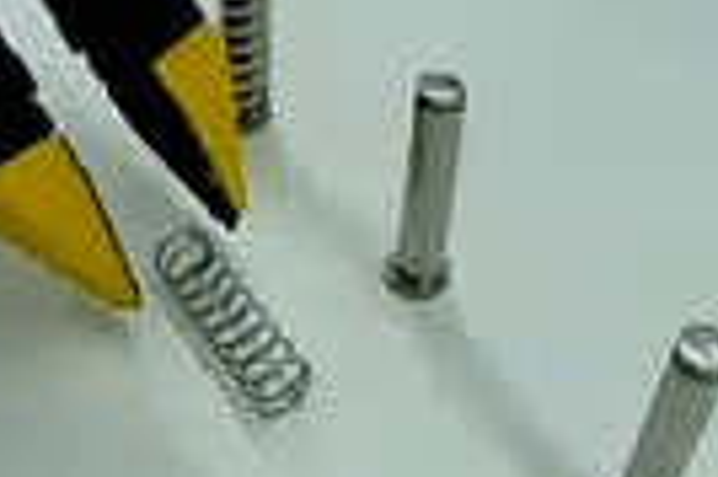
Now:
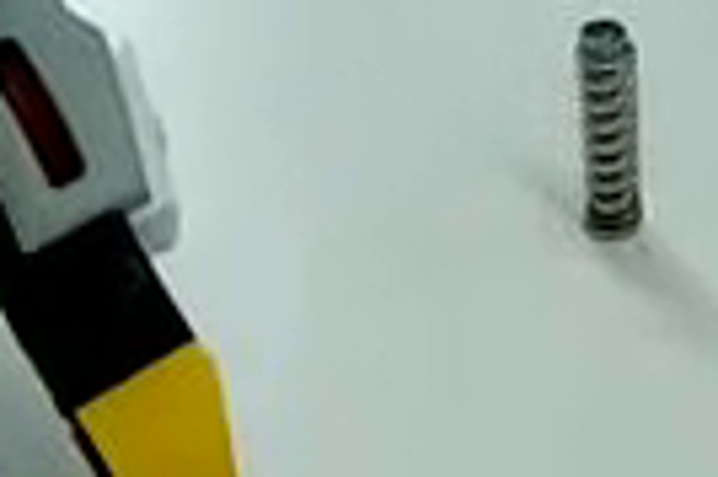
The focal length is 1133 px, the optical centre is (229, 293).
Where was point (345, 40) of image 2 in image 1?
out of view
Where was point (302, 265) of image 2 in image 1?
out of view
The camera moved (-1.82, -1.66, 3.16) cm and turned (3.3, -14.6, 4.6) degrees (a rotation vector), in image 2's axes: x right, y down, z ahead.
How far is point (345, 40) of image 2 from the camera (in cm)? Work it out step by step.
In image 1: out of view, so can't triangulate
Depth ≈ 39.7 cm
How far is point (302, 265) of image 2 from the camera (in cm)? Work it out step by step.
In image 1: out of view, so can't triangulate
Depth ≈ 30.9 cm
